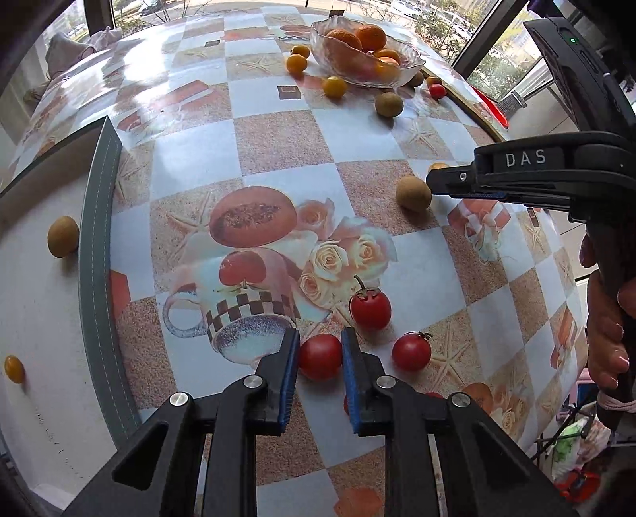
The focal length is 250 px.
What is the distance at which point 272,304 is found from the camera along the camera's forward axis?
13.1 centimetres

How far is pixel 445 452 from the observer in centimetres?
5.1

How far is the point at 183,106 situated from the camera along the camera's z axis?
0.15 m

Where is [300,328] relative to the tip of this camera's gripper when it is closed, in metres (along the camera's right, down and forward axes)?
(-0.010, -0.004, 0.001)

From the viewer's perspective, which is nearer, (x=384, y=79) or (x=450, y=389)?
(x=450, y=389)

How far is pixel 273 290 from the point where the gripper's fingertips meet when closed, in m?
0.04

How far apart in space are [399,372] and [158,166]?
215 mm

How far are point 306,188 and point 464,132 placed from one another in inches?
8.84

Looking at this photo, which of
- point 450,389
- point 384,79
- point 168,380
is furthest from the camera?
point 384,79

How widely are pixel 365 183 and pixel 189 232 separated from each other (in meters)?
0.12

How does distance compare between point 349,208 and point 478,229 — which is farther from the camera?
point 478,229

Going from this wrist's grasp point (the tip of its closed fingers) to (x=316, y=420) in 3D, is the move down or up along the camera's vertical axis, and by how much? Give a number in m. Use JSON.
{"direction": "down", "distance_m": 0.048}

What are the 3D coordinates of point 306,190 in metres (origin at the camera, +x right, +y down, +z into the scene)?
(-0.009, -0.053, 0.154)

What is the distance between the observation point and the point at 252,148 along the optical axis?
155mm

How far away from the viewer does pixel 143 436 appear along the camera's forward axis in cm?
4.3

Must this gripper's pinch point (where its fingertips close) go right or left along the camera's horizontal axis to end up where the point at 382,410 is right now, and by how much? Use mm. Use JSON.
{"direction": "right", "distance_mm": 20}

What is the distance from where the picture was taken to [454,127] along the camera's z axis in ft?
0.72

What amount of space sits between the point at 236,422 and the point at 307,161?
0.522 ft

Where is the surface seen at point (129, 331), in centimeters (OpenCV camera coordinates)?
(-11.1, 3.5, 10.9)

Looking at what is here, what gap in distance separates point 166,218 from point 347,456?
0.599 feet

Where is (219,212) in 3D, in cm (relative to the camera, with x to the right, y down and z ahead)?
(-6.2, -3.6, 13.8)

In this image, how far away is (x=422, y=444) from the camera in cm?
4.7

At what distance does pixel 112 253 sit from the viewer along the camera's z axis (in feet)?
0.38

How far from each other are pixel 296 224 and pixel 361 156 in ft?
0.26

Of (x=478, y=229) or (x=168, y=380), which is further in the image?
(x=478, y=229)

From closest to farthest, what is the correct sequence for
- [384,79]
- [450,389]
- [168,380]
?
[168,380] < [450,389] < [384,79]

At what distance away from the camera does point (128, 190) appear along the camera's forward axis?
0.13 meters
